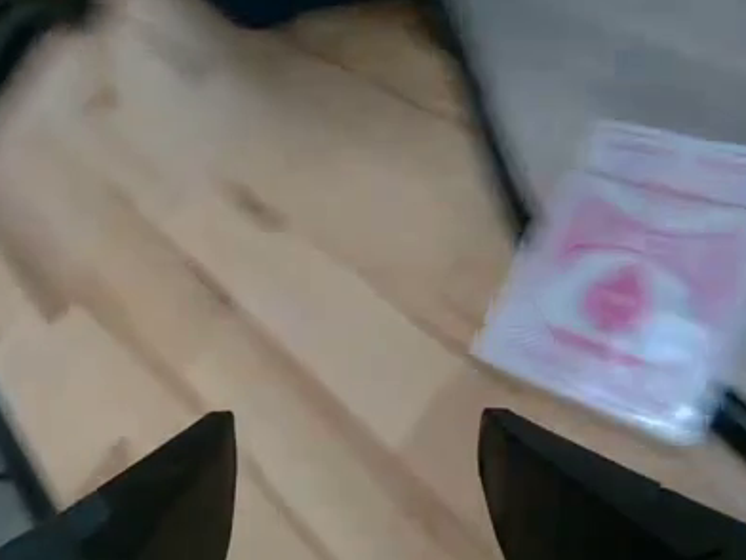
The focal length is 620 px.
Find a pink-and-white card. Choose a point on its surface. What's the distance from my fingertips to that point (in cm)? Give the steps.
Where the fingertips would meet: at (366, 438), depth ≈ 10.9 cm
Pink-and-white card: at (617, 315), depth ≈ 20.7 cm
Forward = object depth − fingertip depth = 20.7 − 10.9 = 9.8 cm
Right of the fingertips ≈ 9.4 cm
Down from the fingertips ≈ -2.5 cm
Total distance = √(forward² + right² + down²) = √(9.8² + 9.4² + (-2.5)²) = 13.8 cm
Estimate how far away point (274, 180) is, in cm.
30.0
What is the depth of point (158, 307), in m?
0.32
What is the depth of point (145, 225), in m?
0.34
